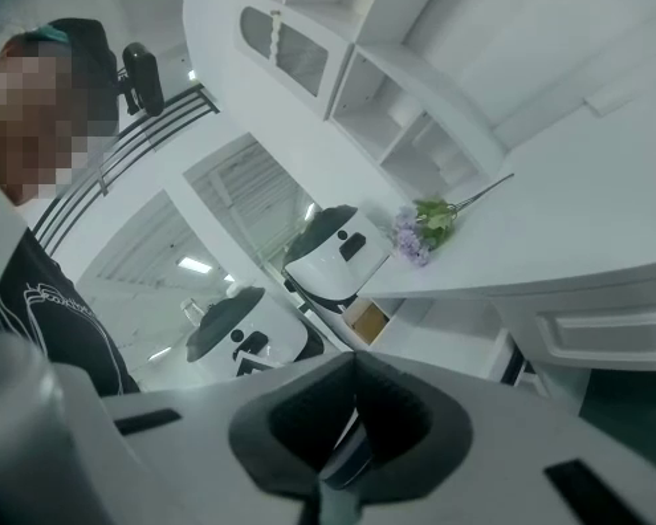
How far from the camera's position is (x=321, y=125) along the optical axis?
40.77 inches

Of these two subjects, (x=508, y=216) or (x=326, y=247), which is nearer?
(x=508, y=216)

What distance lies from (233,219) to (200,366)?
9.645ft

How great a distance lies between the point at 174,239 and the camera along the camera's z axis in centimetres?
256.3

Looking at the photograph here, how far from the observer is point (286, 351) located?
33.50 inches

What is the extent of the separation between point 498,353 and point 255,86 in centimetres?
191.3

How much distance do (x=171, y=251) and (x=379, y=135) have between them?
10.797ft

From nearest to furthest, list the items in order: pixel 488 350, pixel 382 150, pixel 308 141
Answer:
pixel 488 350, pixel 382 150, pixel 308 141

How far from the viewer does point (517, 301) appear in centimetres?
14.9

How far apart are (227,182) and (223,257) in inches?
58.17

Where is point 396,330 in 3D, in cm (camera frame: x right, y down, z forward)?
(19.0, 19.4, 52.5)

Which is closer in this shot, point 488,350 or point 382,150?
point 488,350

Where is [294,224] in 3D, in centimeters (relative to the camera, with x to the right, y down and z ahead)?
(-80.3, -90.0, 476.4)

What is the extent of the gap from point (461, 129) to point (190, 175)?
218.8 cm

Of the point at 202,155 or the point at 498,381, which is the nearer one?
the point at 498,381

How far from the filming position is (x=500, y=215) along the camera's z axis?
0.24 meters

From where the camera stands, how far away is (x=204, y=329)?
2.555 feet

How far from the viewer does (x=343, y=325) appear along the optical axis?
101.0 cm

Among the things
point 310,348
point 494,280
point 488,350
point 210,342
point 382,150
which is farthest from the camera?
point 310,348

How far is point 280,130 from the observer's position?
138.3cm

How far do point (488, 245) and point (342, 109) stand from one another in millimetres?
667

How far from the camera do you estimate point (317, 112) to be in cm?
61.8

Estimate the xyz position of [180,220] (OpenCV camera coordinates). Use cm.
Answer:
(-198.2, -53.6, 239.8)
